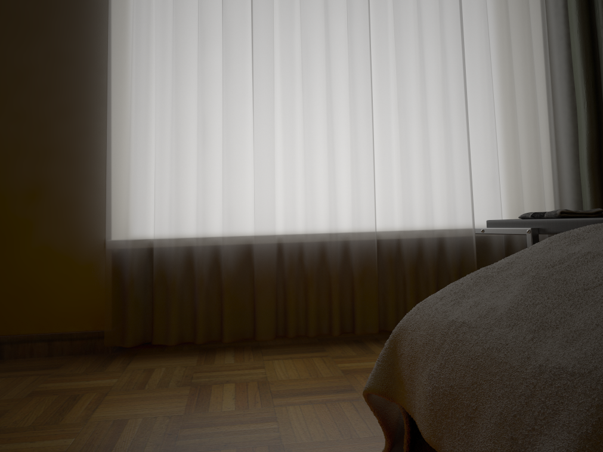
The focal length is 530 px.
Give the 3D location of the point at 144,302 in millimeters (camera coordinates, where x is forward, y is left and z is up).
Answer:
(2257, 661, -320)

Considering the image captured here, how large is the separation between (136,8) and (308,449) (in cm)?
187

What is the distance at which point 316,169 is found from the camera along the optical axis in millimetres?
2333

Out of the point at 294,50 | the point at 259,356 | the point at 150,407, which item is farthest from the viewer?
the point at 294,50

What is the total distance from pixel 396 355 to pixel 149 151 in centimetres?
159

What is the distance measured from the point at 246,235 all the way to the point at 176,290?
368 mm

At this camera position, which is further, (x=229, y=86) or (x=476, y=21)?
(x=476, y=21)

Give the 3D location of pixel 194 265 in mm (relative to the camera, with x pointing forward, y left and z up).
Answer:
(2261, 453, -164)

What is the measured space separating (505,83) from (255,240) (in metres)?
1.39

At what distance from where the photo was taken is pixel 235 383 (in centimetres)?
182

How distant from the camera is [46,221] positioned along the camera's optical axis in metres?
2.26

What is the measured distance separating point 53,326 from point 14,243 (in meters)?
0.39

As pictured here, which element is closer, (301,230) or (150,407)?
(150,407)

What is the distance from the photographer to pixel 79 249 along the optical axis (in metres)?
2.28

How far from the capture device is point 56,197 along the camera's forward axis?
2.27m

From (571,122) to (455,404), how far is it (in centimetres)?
217

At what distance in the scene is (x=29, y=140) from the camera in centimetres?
225

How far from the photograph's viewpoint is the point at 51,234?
7.42 ft

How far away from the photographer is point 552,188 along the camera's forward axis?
250 centimetres

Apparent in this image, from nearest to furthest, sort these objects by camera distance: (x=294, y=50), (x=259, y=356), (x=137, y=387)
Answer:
(x=137, y=387)
(x=259, y=356)
(x=294, y=50)

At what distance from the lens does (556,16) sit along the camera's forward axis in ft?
8.12

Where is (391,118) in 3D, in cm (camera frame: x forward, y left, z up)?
(239, -41, 49)

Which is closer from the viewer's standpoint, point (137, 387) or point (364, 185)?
point (137, 387)
